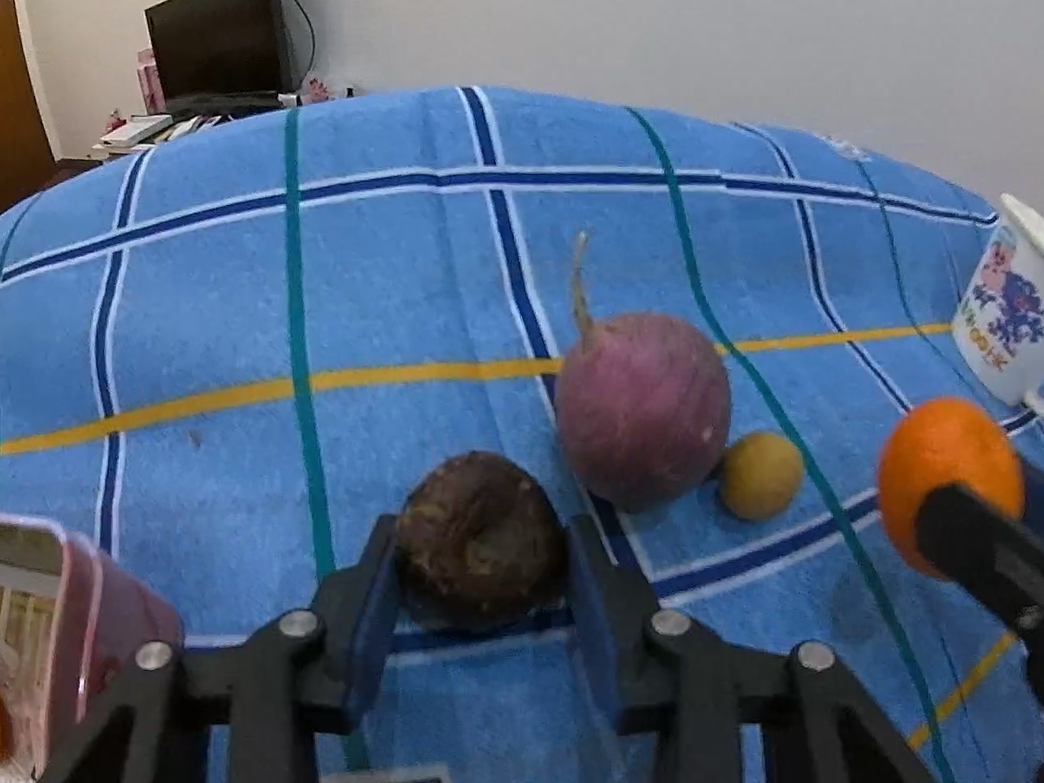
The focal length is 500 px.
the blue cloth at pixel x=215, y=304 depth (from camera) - 15.1cm
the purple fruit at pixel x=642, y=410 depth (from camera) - 10.9cm
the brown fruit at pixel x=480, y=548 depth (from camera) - 10.1cm
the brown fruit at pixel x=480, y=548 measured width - 3.5cm
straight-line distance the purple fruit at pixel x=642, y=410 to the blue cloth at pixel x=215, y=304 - 14.1cm
